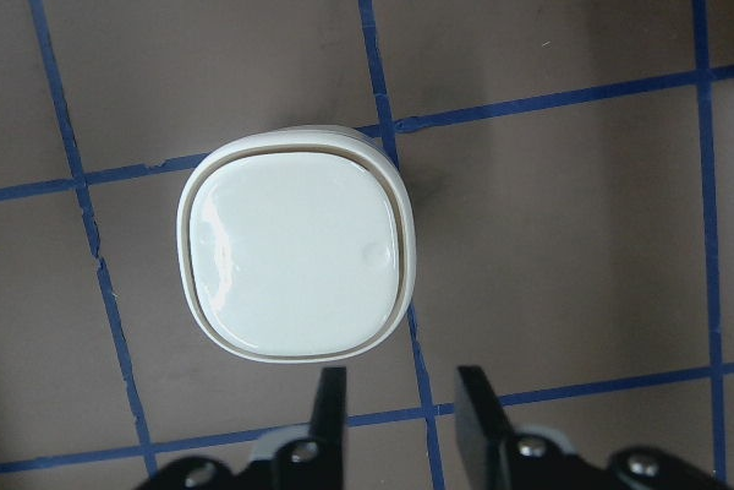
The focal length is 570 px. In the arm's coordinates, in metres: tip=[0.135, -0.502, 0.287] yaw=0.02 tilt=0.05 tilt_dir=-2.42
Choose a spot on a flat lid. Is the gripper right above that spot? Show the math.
Flat lid: pixel (296, 265)
Going straight down, the gripper lands at: (392, 269)
Gap right in the picture ≈ -0.052 m
Gap up in the picture ≈ 0.003 m
Picture right, in the arm's axes = (cos(yaw), sin(yaw)) = (cos(0.02), sin(0.02)) = (1.000, 0.020)
Picture up, in the arm's axes = (-sin(yaw), cos(yaw)) = (-0.020, 1.000)
Move = gap right × picture right + gap up × picture up = -0.052 × (1.000, 0.020) + 0.003 × (-0.020, 1.000) = (-0.052, 0.002) m
Goal = tip + move = (0.135, -0.502) + (-0.052, 0.002) = (0.083, -0.500) m
Distance to move = √((-0.052)² + 0.002²) = 0.052 m
Lined up (within 0.02 m)? 0.052 ≥ 0.02, so no
